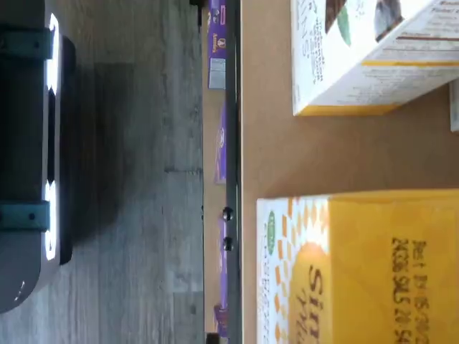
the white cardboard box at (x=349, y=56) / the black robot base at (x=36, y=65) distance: 58 cm
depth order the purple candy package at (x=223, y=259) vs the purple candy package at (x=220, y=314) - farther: The purple candy package at (x=220, y=314)
